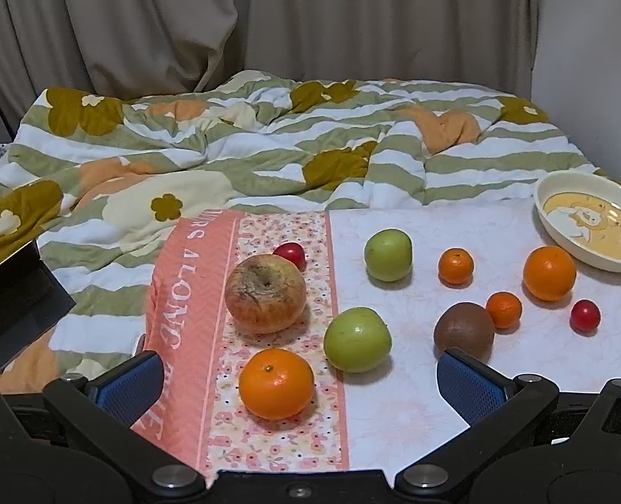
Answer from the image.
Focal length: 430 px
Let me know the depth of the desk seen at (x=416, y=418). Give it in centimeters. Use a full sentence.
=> The desk seen at (x=416, y=418) sits 31.7cm from the camera.
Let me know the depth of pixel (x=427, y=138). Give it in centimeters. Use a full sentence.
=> Pixel (x=427, y=138) sits 101.4cm from the camera.
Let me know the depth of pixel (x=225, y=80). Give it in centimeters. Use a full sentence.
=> Pixel (x=225, y=80) sits 149.1cm from the camera.
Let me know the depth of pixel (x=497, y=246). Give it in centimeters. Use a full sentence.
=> Pixel (x=497, y=246) sits 46.8cm from the camera.
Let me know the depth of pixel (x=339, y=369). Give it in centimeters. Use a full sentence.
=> Pixel (x=339, y=369) sits 35.9cm from the camera.
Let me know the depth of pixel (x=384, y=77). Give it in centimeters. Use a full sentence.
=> Pixel (x=384, y=77) sits 153.0cm from the camera.
